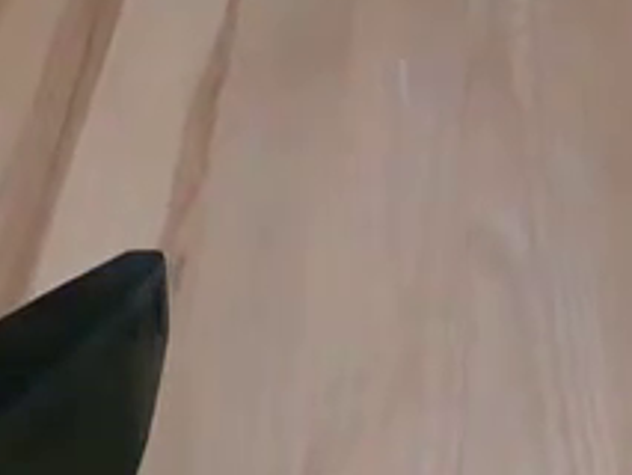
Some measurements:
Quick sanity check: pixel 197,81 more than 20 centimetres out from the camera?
Yes
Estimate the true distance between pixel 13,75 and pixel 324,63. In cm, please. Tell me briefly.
Straight line: 11.9 centimetres.
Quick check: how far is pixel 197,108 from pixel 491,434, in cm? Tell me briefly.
~15.8 centimetres
